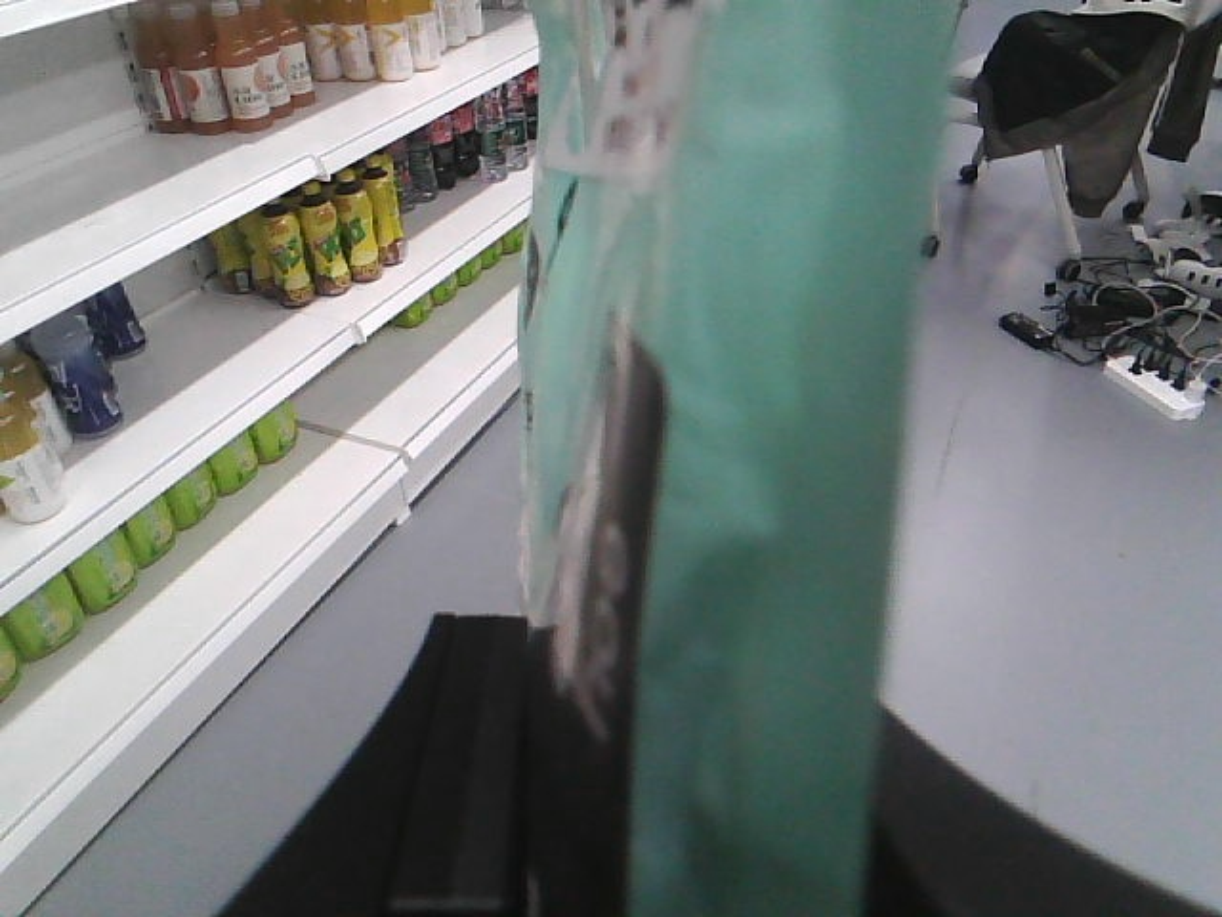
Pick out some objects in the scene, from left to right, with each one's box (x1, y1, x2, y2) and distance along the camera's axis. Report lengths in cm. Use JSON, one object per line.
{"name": "white shelf", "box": [0, 430, 403, 913], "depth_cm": 121.7}
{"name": "green can", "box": [0, 573, 84, 661], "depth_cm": 128.8}
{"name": "white shelf", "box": [0, 13, 538, 340], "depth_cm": 118.2}
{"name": "white shelf", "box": [0, 292, 355, 609], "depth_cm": 146.2}
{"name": "green can", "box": [67, 531, 137, 613], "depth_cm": 135.0}
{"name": "green can", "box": [124, 497, 176, 567], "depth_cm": 143.1}
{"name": "green can", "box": [164, 464, 218, 531], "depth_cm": 149.9}
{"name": "orange juice bottle", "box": [166, 2, 231, 134], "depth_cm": 143.6}
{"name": "green can", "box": [208, 432, 258, 497], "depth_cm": 156.4}
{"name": "orange juice bottle", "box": [212, 0, 273, 132], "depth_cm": 143.0}
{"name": "orange juice bottle", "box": [239, 0, 292, 118], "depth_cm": 148.9}
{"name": "green can", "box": [250, 401, 298, 464], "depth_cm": 161.3}
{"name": "orange juice bottle", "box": [263, 0, 317, 109], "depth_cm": 152.8}
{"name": "white shelf", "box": [296, 258, 521, 501], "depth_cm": 184.2}
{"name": "white shelf", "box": [306, 168, 533, 340], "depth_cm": 187.7}
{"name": "green can", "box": [432, 273, 458, 308], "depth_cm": 210.0}
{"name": "white power strip", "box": [1104, 355, 1207, 420], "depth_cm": 199.5}

